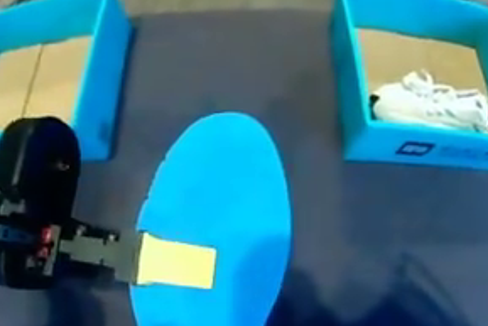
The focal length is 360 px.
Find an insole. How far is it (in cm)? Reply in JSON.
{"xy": [220, 191], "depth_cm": 20.3}
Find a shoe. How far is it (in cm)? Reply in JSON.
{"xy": [417, 102], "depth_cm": 50.3}
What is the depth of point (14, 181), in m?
0.178
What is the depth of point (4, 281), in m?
0.174
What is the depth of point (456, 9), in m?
0.501
